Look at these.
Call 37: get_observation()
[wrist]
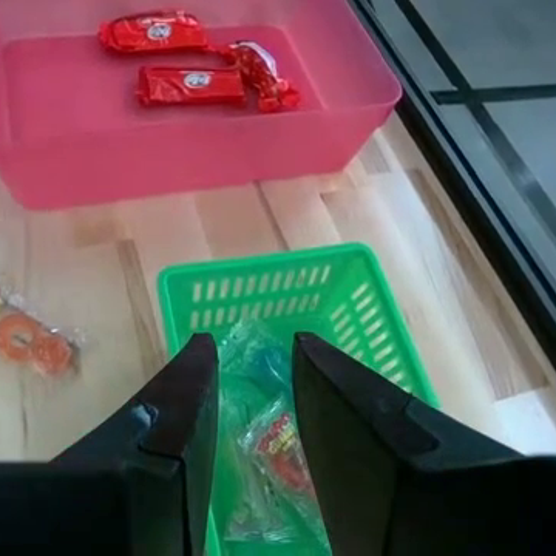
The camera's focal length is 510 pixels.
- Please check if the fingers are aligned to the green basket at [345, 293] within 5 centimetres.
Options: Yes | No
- No
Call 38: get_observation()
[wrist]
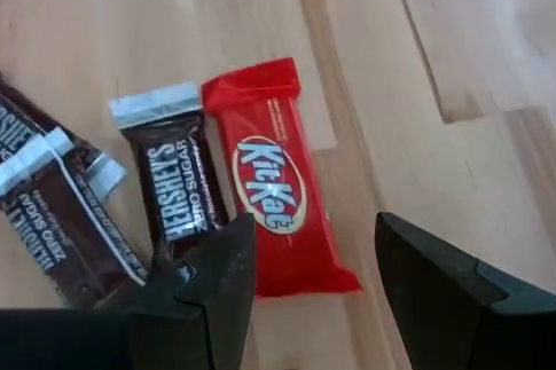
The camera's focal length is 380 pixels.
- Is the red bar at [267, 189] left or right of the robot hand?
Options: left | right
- left
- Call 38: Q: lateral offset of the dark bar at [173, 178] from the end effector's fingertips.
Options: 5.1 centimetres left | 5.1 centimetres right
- 5.1 centimetres left
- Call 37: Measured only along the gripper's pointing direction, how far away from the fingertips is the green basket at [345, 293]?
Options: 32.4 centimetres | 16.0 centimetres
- 16.0 centimetres
